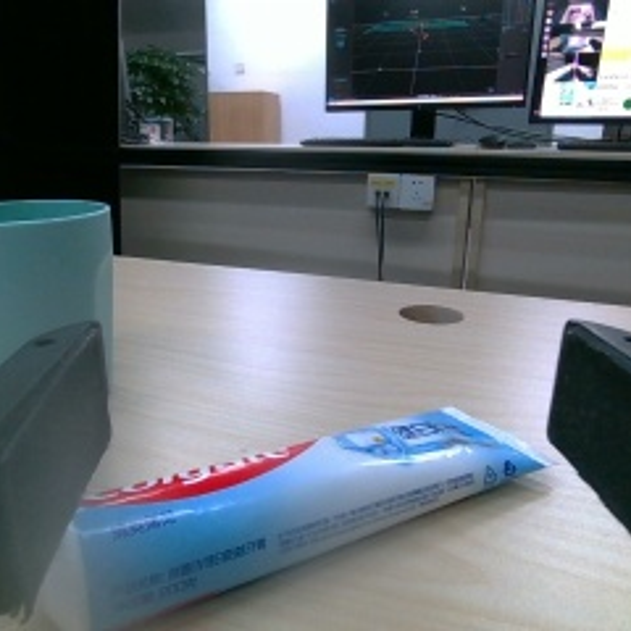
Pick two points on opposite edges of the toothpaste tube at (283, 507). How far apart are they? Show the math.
Actual span ≈ 3.5 cm
Opposite edges: (266, 452), (301, 560)
Span in pixels = √((301 − 266)² + (560 − 452)²) = 114 px
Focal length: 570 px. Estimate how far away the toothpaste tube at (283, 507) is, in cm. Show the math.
Distance = focal length × actual span ÷ span in pixels = 570 × 3.5 ÷ 114 = 17.5 cm
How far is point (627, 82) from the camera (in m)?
1.432
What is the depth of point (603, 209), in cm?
129.5
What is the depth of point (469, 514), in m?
0.213
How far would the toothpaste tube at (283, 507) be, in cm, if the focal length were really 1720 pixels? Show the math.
Distance = focal length × actual span ÷ span in pixels = 1720 × 3.5 ÷ 114 = 52.8 cm
